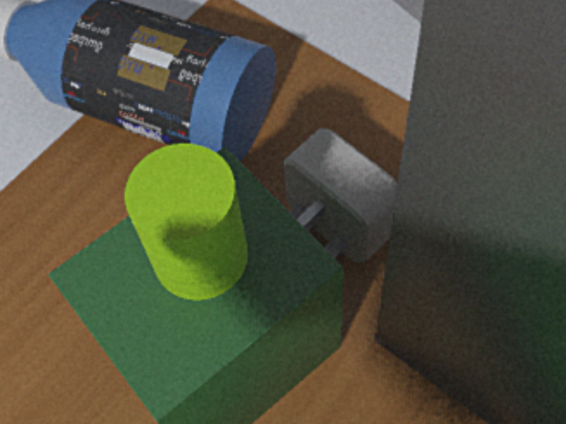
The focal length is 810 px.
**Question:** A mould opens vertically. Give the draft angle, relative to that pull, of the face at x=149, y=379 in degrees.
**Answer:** 90 deg.

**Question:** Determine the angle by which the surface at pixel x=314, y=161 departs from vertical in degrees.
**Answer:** 89 deg.

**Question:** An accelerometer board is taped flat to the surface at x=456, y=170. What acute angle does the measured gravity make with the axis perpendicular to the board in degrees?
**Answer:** 90 deg.

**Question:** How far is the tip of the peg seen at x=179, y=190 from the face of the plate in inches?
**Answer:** 1.7 inches.

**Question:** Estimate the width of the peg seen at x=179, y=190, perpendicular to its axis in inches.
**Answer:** 1.2 inches.

